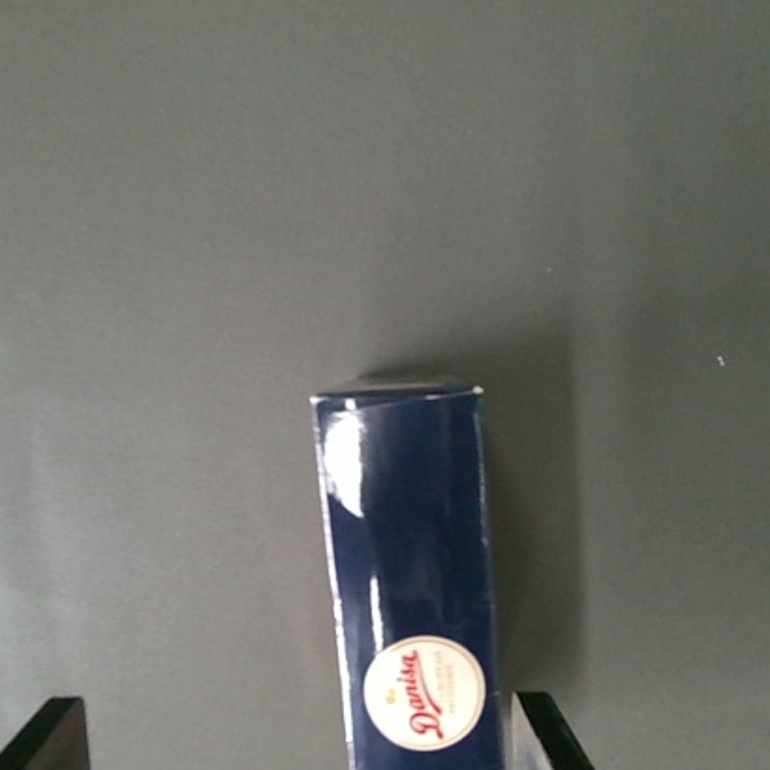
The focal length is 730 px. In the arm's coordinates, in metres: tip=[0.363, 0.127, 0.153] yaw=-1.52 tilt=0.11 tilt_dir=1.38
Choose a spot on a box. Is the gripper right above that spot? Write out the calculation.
Box: at (417, 622)
Going straight down, the gripper lands at: (354, 535)
Gap right in the image ≈ 0.027 m
Gap up in the image ≈ 0.009 m, ignoring height (the point only appears below the landing spot because of the viewpoint)
Image right, in the arm's axes = (cos(yaw), sin(yaw)) = (cos(-1.52), sin(-1.52)) = (0.051, -0.999)
Image up, in the arm's axes = (-sin(yaw), cos(yaw)) = (0.999, 0.051)
Move = gap right × image right + gap up × image up = 0.027 × (0.051, -0.999) + 0.009 × (0.999, 0.051) = (0.010, -0.027) m
Target = tip + move = (0.363, 0.127) + (0.010, -0.027) = (0.373, 0.100) m
Length of the move = √(0.010² + (-0.027)²) = 0.029 m
Lined up (within 0.02 m)? 0.029 ≥ 0.02, so no
